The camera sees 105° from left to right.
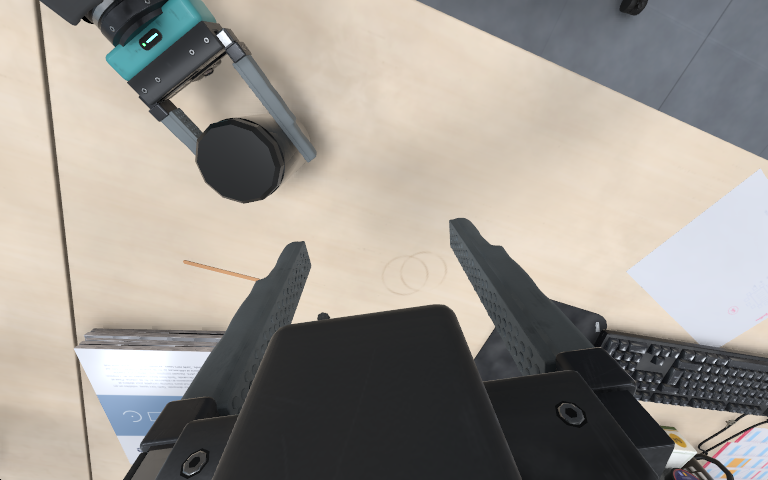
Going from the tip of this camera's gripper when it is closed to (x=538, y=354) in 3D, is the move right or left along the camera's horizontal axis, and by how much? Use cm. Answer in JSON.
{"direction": "right", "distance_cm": 4.3}

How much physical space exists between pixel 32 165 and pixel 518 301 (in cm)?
56.4

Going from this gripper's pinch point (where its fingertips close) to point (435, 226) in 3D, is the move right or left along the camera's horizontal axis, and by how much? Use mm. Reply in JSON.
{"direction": "right", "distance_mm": 77}

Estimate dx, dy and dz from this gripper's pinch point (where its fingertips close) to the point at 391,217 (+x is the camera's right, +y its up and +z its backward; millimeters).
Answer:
(14, 34, -248)

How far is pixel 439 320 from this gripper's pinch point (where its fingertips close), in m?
0.124

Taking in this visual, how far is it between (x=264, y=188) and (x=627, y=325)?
628 mm

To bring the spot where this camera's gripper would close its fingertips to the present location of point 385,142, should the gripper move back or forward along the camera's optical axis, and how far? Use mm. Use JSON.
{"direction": "forward", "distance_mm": 204}

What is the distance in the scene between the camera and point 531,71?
1.134 ft

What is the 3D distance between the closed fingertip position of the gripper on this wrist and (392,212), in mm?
249

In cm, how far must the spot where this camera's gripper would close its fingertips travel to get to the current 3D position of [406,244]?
27.0

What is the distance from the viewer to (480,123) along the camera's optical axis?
0.368m

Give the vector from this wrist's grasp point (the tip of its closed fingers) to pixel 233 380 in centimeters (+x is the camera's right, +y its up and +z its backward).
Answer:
(-3.9, -3.7, 8.6)

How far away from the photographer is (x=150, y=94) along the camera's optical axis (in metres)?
0.240

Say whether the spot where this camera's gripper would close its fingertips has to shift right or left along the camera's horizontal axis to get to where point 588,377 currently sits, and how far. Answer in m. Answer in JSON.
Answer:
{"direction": "right", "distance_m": 0.049}

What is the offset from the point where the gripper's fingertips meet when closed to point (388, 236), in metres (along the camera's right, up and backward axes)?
(0.010, 0.007, -0.260)

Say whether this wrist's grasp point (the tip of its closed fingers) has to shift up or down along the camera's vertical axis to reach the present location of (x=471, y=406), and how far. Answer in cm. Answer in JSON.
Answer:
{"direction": "down", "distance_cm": 1.7}

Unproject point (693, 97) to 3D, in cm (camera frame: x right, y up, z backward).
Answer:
(110.0, 50.6, -104.9)

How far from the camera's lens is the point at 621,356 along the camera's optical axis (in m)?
0.512

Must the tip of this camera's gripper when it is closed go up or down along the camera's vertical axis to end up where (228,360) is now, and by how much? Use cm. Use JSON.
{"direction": "down", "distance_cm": 3.4}

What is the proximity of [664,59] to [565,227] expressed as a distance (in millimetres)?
1058
